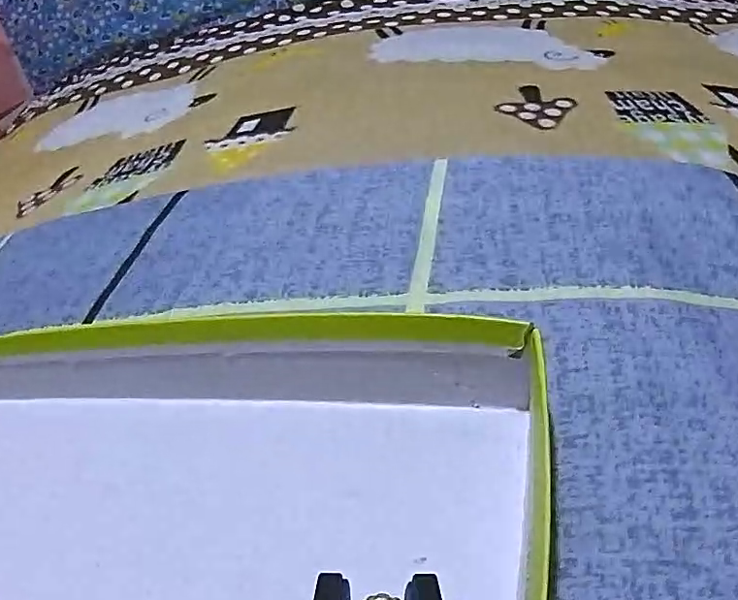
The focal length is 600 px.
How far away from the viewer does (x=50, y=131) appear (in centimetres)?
91.9

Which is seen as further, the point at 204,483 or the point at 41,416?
the point at 41,416

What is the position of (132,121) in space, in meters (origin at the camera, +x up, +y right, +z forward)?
(0.279, -0.341, 0.811)

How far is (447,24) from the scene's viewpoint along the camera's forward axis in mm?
942

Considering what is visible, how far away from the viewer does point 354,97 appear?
2.201ft

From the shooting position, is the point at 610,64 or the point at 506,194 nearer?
the point at 506,194

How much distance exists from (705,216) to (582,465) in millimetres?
157

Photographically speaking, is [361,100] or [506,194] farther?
[361,100]

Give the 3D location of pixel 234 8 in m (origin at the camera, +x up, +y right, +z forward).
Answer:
(0.670, -0.291, 1.205)

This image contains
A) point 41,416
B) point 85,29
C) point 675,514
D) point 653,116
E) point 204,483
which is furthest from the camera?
point 85,29

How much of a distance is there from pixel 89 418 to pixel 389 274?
130mm

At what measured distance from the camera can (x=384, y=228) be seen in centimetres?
26.8

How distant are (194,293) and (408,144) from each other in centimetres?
32.2

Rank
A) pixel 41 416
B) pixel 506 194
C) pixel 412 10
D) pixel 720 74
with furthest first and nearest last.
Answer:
pixel 412 10 > pixel 720 74 > pixel 506 194 > pixel 41 416

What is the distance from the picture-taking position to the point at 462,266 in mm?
236

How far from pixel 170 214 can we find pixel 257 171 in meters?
0.22

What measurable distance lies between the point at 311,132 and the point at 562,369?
18.74 inches

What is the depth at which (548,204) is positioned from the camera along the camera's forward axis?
0.27 m

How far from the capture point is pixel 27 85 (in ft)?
4.26

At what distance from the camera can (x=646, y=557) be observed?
12.7 cm

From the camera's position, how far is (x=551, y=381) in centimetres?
18.0

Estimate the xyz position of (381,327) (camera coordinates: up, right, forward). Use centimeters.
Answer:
(-0.8, 0.4, 17.1)

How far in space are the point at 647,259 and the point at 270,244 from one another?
0.17m
